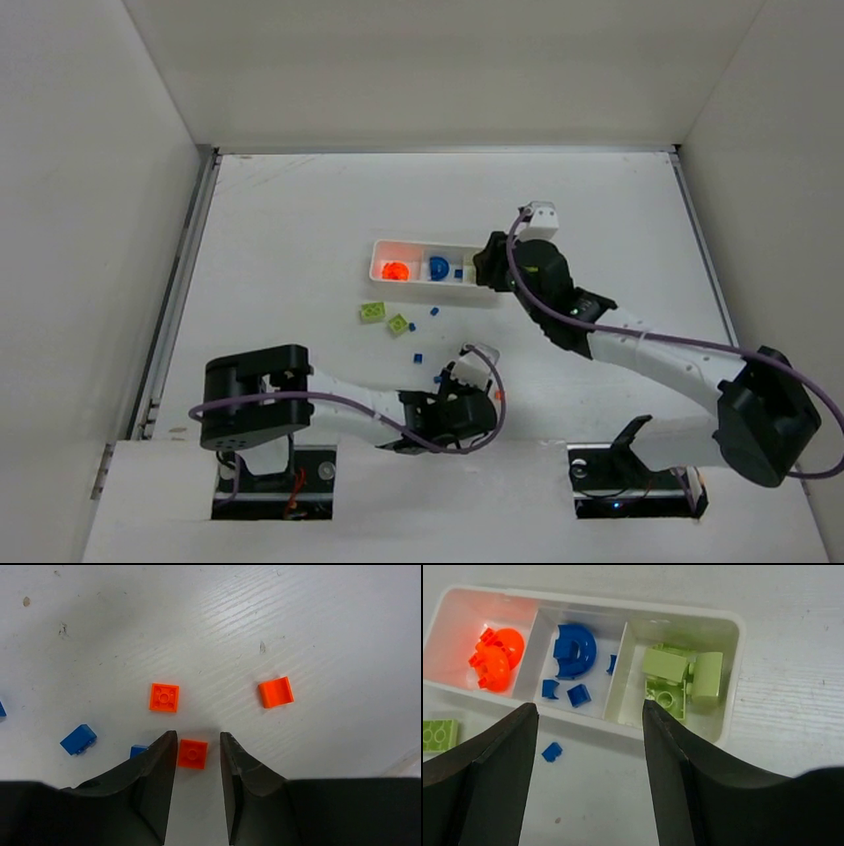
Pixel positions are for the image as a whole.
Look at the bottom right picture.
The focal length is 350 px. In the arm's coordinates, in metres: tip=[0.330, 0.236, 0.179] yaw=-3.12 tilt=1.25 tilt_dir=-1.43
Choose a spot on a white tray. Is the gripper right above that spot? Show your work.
White tray: pixel (735, 662)
Going straight down, the gripper lands at: (658, 749)
Offset right in the picture ≈ 0.066 m
Offset up in the picture ≈ 0.046 m
Picture right, in the arm's axes = (cos(yaw), sin(yaw)) = (cos(-3.12), sin(-3.12)) = (-1.000, -0.022)
Picture up, in the arm's axes = (-sin(yaw), cos(yaw)) = (0.022, -1.000)
Move = offset right × picture right + offset up × picture up = 0.066 × (-1.000, -0.022) + 0.046 × (0.022, -1.000) = (-0.065, -0.047) m
Goal = tip + move = (0.330, 0.236) + (-0.065, -0.047) = (0.265, 0.189) m
Distance to move = √((-0.065)² + (-0.047)²) = 0.080 m
Lined up (within 0.02 m)? 0.080 ≥ 0.02, so no
